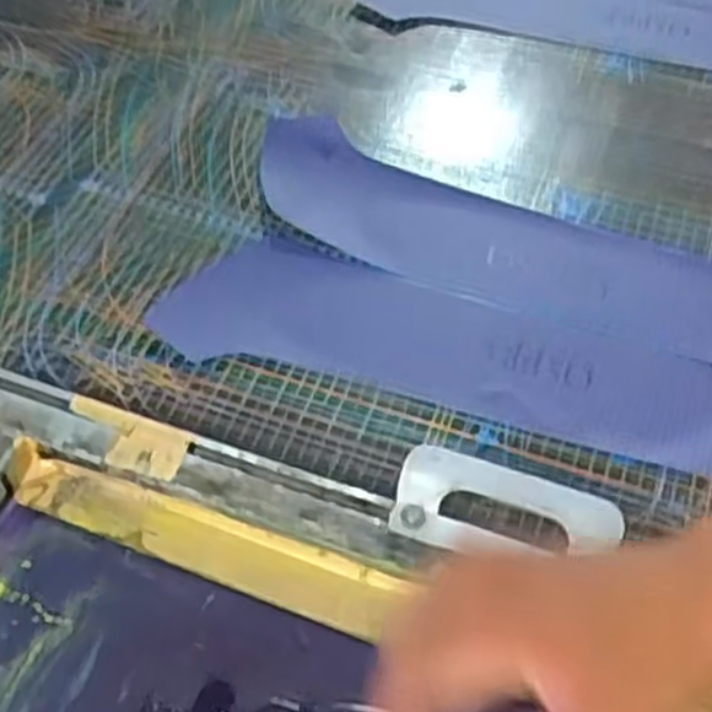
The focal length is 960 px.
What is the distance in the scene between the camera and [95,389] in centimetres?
63.1

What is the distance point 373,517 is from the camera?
544mm

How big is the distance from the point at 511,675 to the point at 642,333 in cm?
33.0

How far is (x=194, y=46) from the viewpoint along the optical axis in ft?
2.748

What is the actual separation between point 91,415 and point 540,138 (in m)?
0.411

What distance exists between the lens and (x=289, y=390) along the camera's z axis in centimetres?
62.6

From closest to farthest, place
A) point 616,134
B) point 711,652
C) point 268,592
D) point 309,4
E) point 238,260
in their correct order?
1. point 711,652
2. point 268,592
3. point 238,260
4. point 616,134
5. point 309,4

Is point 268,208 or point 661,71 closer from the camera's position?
point 268,208

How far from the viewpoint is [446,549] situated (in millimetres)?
525

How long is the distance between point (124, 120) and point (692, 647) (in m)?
0.599

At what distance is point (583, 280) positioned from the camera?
0.678 m

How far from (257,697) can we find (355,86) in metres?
0.500

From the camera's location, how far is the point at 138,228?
71.1 cm

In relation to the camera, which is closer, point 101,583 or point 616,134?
point 101,583

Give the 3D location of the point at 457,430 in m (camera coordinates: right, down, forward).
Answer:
(0.064, 0.047, 0.607)

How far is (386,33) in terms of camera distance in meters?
0.833

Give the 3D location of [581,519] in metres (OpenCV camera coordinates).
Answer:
(0.118, 0.085, 0.506)

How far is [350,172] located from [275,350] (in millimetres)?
170

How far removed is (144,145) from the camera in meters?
0.763

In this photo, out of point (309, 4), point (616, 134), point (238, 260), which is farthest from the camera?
point (309, 4)

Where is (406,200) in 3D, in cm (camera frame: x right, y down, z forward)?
(3.8, -11.5, 71.1)

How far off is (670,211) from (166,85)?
1.384 feet

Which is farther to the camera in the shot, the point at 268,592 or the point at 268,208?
the point at 268,208
